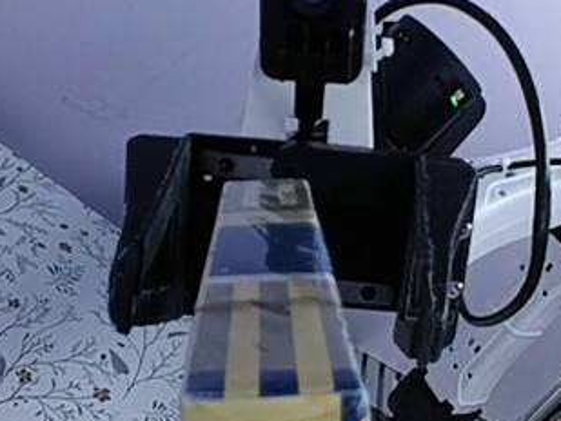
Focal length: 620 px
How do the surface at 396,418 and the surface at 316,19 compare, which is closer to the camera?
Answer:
surface at 316,19
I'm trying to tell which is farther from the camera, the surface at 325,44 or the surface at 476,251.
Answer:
surface at 476,251
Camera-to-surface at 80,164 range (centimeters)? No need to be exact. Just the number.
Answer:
83
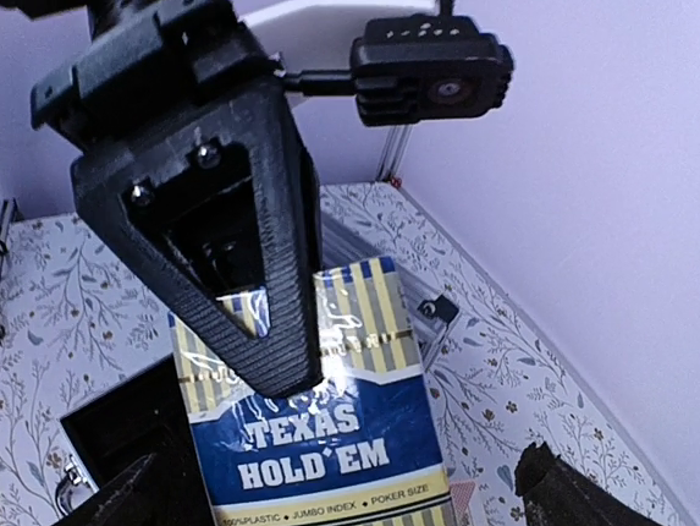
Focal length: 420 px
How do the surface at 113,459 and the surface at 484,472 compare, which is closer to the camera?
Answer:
surface at 113,459
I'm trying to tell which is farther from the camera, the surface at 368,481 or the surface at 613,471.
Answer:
surface at 613,471
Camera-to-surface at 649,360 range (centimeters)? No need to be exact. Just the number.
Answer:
46
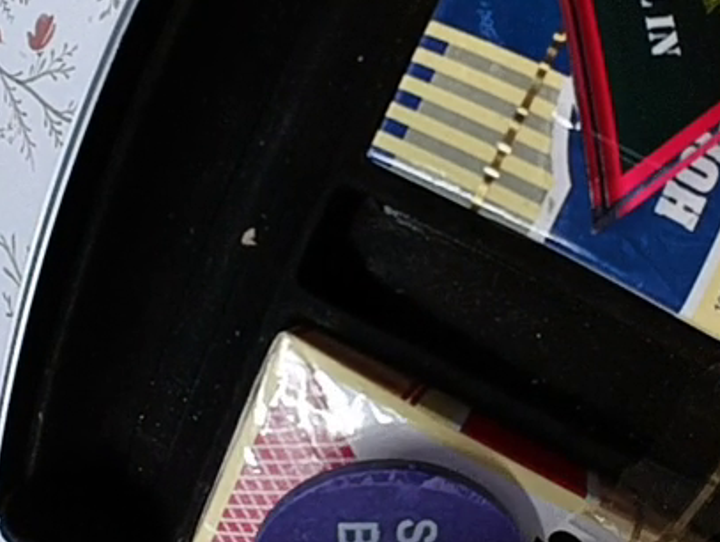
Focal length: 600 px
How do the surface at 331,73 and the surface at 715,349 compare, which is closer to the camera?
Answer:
surface at 715,349
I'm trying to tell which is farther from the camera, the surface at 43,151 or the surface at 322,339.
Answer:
surface at 43,151
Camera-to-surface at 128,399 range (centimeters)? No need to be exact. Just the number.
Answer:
14
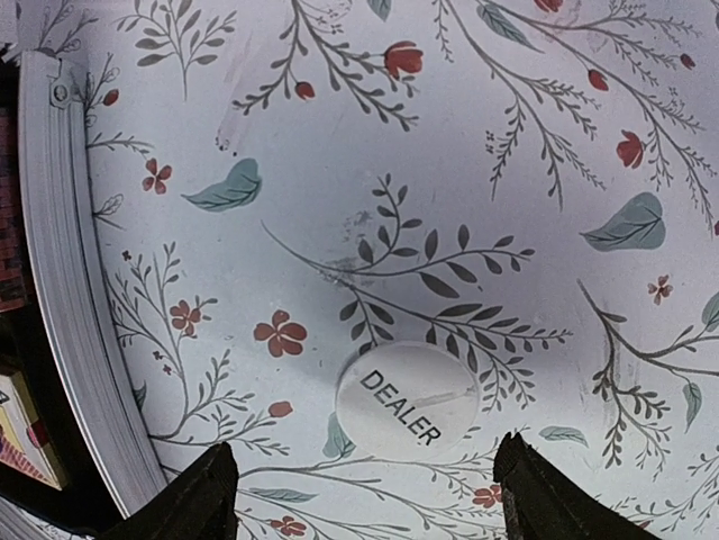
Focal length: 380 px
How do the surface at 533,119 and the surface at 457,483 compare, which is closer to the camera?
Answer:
surface at 533,119
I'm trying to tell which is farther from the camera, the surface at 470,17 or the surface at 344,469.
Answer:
surface at 344,469
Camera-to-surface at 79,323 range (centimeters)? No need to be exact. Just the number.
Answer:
11
